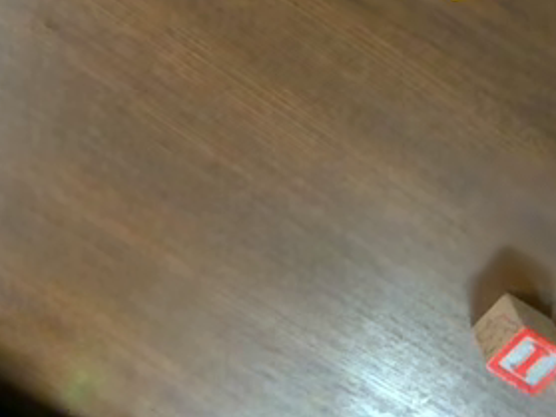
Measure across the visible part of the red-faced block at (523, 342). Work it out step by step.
Actual size ≈ 4.0 cm
Edges: (494, 372), (549, 317)
Apparent size = √((549 - 494)² + (372 - 317)²) = 78 px
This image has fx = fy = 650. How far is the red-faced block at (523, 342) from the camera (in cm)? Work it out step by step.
Depth = focal length · actual size / apparent size = 650 · 4.0 / 78 = 33.3 cm
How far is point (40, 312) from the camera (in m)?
0.38
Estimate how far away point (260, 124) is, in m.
0.32
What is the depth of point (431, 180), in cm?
32.1
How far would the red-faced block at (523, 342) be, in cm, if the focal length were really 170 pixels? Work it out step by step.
Depth = focal length · actual size / apparent size = 170 · 4.0 / 78 = 8.7 cm
